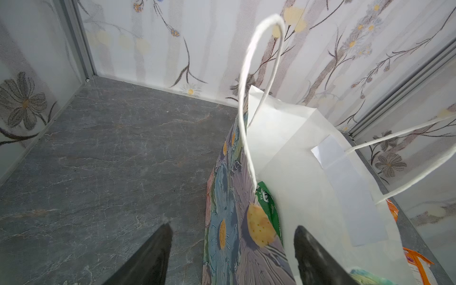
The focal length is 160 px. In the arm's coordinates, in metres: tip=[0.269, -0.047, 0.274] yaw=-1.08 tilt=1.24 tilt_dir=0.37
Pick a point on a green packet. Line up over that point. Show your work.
Green packet: at (263, 194)
Spot straight below the gripper: (180, 277)
Gap right in the image ≈ 0.135 m
Gap up in the image ≈ 0.123 m
Image right, in the arm's axes = (cos(yaw), sin(yaw)) = (cos(-1.08), sin(-1.08)) = (0.471, -0.882)
Image up, in the arm's axes = (-sin(yaw), cos(yaw)) = (0.882, 0.471)
Move = gap right * image right + gap up * image up = 0.135 * (0.471, -0.882) + 0.123 * (0.882, 0.471) = (0.172, -0.061) m
Goal = tip + move = (0.269, -0.047) + (0.172, -0.061) = (0.441, -0.108) m
Length of the move = sqrt(0.172^2 + (-0.061)^2) = 0.182 m
Lined up already (within 0.02 m)? 0.182 >= 0.02, so no
